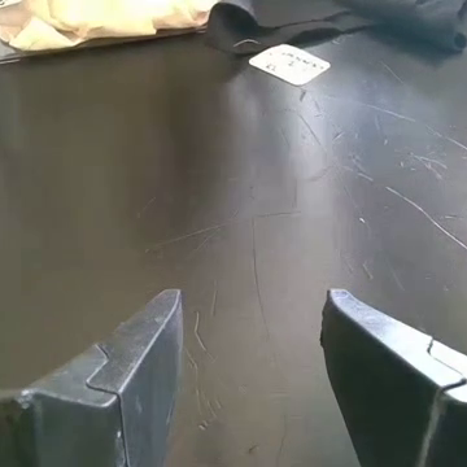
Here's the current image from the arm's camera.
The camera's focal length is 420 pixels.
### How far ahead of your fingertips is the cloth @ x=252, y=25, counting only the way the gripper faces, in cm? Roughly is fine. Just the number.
25

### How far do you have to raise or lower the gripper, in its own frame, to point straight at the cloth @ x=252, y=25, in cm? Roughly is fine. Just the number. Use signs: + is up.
9

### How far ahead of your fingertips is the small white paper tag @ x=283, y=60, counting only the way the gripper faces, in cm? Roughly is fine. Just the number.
23

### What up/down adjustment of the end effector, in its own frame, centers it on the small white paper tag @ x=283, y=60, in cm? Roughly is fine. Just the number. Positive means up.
7

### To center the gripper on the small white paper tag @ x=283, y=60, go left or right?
right

